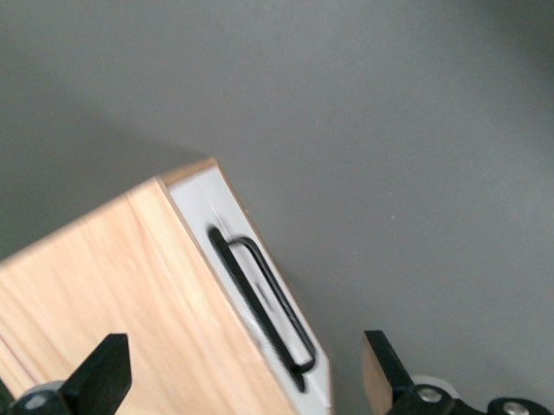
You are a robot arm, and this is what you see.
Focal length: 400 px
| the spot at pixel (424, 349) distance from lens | 57.6cm |
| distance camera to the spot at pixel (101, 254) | 35.6cm |
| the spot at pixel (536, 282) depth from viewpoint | 54.0cm |
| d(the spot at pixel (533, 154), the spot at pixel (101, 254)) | 51.8cm |
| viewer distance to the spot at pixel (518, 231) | 52.9cm |
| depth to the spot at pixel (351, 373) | 59.5cm |
